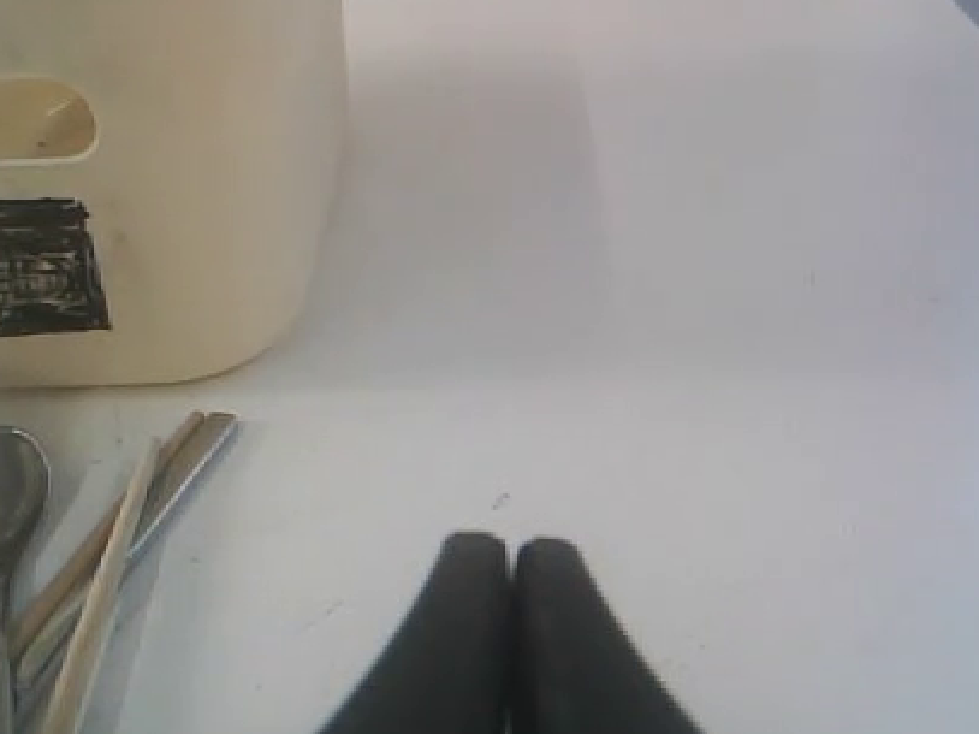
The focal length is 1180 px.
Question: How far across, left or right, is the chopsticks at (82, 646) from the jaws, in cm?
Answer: Left 10.4 centimetres

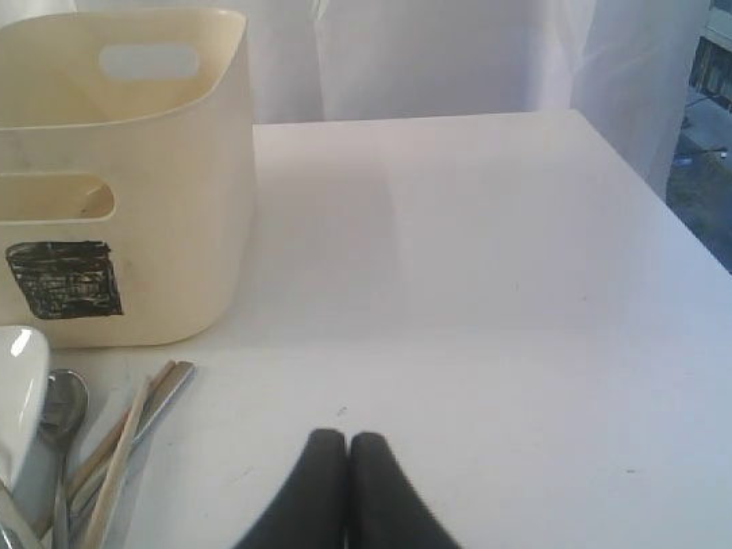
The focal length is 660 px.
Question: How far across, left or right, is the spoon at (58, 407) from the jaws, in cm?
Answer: Left 14.7 centimetres

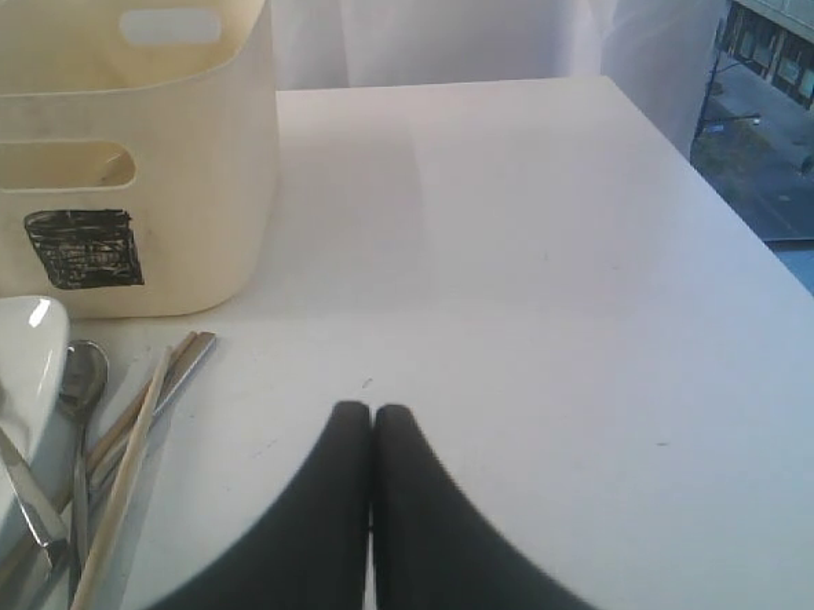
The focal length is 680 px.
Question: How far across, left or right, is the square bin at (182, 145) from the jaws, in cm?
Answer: Left 8.7 centimetres

